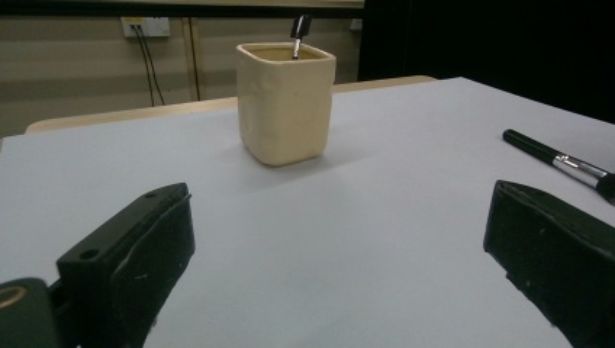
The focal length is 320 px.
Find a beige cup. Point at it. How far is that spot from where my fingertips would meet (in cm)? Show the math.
Where the fingertips would meet: at (334, 195), depth ≈ 11.4 cm
Beige cup: at (285, 84), depth ≈ 28.0 cm
Forward = object depth - fingertip depth = 28.0 - 11.4 = 16.6 cm
Right of the fingertips ≈ -3.0 cm
Down from the fingertips ≈ -8.7 cm
Distance = √(forward² + right² + down²) = √(16.6² + (-3.0)² + (-8.7)²) = 19.0 cm
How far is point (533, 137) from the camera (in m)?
0.451
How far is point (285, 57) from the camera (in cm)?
34.8
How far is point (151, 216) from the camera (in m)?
0.072
